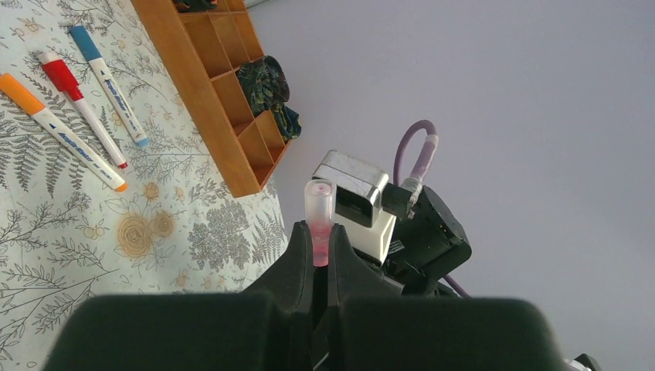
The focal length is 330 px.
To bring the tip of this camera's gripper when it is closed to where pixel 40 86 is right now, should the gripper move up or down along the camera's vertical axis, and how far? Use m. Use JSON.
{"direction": "up", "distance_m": 0.104}

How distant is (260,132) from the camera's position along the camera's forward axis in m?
0.618

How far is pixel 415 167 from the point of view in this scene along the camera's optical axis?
21.9 centimetres

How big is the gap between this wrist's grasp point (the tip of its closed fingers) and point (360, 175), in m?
0.058

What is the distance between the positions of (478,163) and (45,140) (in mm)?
670

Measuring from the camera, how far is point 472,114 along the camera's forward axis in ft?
2.201

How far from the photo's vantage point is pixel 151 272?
338 mm

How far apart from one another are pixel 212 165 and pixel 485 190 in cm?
52.3

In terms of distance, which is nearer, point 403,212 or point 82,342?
point 82,342

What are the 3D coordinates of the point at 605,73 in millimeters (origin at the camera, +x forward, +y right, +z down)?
(609, 513, -215)

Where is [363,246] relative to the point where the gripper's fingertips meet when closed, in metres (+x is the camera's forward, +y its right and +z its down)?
(0.074, 0.025, 0.020)

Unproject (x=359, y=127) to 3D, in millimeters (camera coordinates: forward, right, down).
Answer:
(726, 66, -133)

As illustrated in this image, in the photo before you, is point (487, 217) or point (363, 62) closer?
point (487, 217)

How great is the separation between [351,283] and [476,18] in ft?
2.447

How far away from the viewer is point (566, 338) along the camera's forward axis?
0.643 metres

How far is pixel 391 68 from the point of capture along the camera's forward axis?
70.5 cm

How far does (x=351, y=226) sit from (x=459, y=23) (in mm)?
626

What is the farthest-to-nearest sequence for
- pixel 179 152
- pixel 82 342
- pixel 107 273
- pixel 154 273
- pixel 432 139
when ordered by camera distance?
pixel 179 152 > pixel 154 273 > pixel 107 273 > pixel 432 139 > pixel 82 342

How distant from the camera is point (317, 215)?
131mm

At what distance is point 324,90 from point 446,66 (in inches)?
10.29

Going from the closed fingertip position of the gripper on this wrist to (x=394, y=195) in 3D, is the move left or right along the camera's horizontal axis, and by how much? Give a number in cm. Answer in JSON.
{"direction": "right", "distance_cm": 4.1}

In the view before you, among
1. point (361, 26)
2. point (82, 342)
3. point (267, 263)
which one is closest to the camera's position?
point (82, 342)

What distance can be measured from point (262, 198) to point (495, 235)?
0.470 m

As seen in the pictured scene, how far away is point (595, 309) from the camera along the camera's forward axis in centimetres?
62.8

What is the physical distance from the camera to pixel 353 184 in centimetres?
19.3

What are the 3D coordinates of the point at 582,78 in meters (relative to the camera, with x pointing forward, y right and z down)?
(0.618, 0.478, -0.208)

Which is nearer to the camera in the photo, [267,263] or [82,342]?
[82,342]
